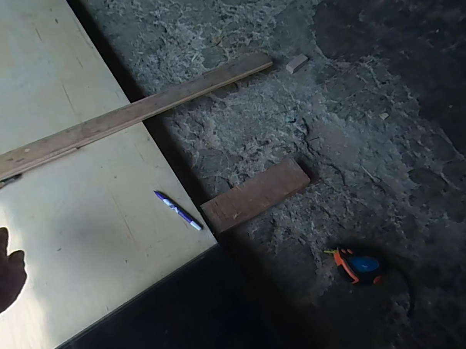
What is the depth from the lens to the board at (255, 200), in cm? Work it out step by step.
Edges: (209, 220), (303, 170)
True span parallel to the image plane ~ 23.7 cm
Span in pixels = sqrt((303 - 209)**2 + (220 - 170)**2) = 106 px
Focal length ~ 270 px
Depth = focal length * true span / span in pixels = 270 * 23.7 / 106 = 60.4 cm
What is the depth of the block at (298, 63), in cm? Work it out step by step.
Edges: (288, 71), (305, 55)
True span parallel to the image plane ~ 7.0 cm
Span in pixels = sqrt((305 - 288)**2 + (71 - 55)**2) = 23 px
Depth = focal length * true span / span in pixels = 270 * 7.0 / 23 = 82.2 cm
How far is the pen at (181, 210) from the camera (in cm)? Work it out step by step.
Edges: (154, 190), (202, 229)
True span parallel to the image plane ~ 12.5 cm
Span in pixels = sqrt((202 - 154)**2 + (229 - 190)**2) = 62 px
Depth = focal length * true span / span in pixels = 270 * 12.5 / 62 = 54.4 cm
